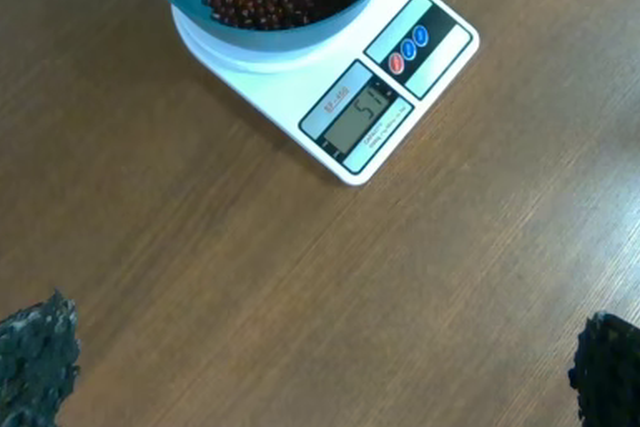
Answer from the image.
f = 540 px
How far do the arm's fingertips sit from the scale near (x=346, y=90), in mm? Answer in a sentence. The distance separating the scale near (x=346, y=90) from the fingertips is 305 millimeters.
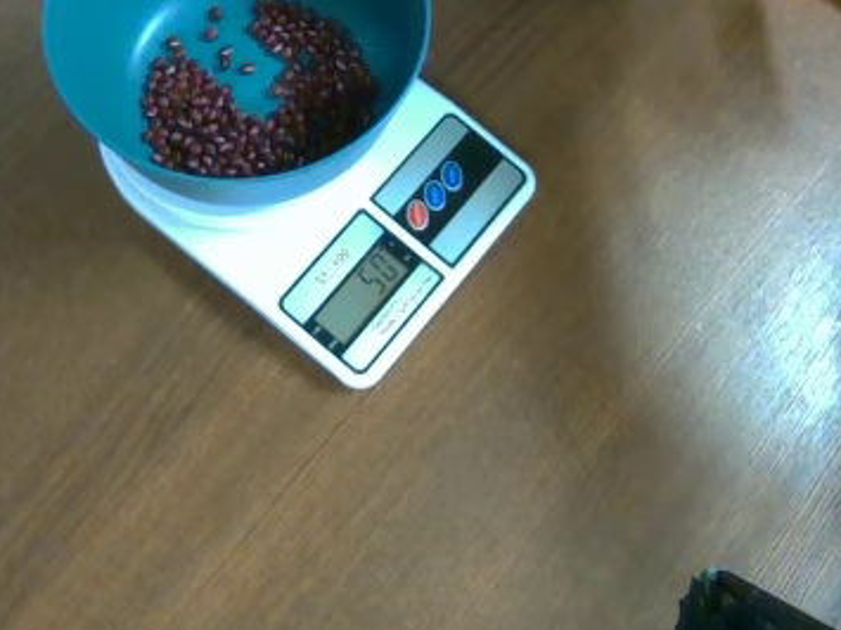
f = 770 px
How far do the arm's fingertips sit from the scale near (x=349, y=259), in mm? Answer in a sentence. The distance separating the scale near (x=349, y=259) from the fingertips is 305 millimeters.
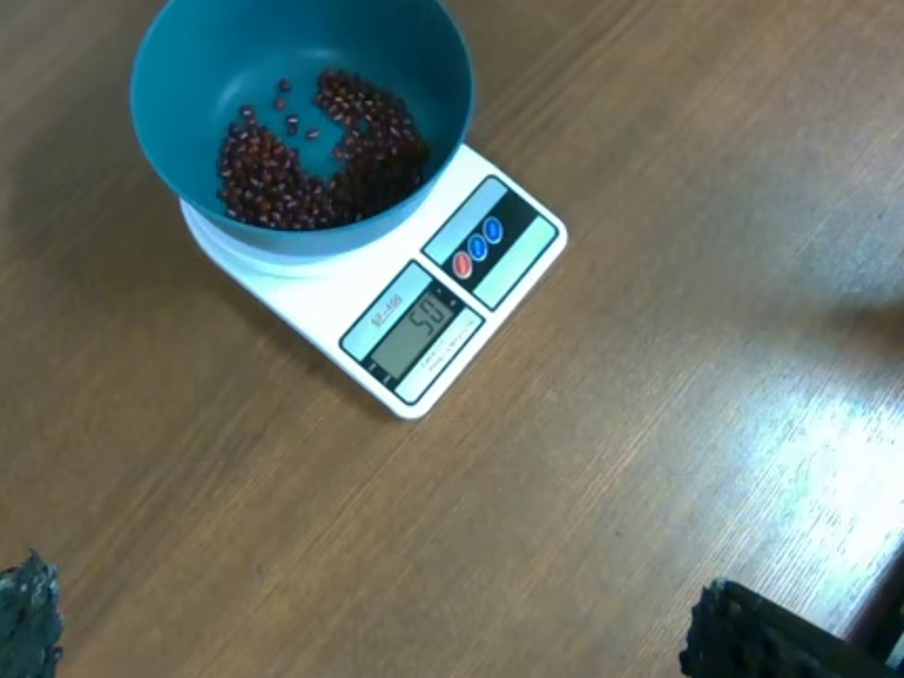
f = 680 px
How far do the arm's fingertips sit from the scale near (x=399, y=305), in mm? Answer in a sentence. The distance separating the scale near (x=399, y=305) from the fingertips is 304 millimeters.
